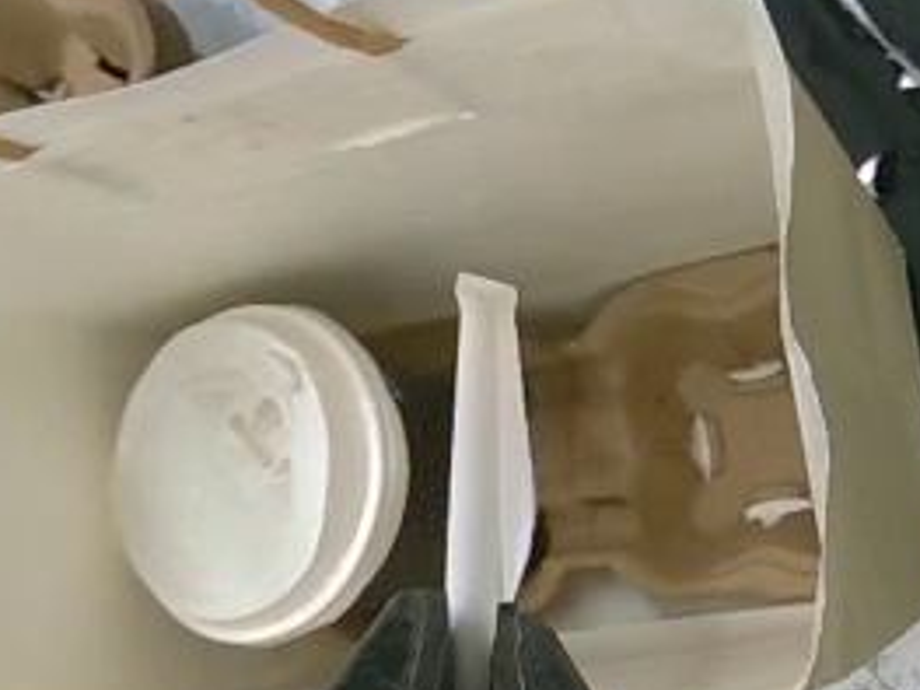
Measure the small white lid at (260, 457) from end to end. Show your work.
Real size ≈ 8.7 cm
Edge pixels: (260, 306), (260, 642)
Size in the image = 642 − 306 = 336 px
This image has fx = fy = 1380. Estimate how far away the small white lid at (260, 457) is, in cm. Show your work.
Distance from the camera = focal length × real size / size in the image = 1380 × 8.7 / 336 = 35.7 cm
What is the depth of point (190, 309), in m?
0.377
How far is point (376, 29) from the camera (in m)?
0.223
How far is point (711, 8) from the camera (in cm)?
22.4
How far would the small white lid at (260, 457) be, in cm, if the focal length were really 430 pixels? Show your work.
Distance from the camera = focal length × real size / size in the image = 430 × 8.7 / 336 = 11.1 cm
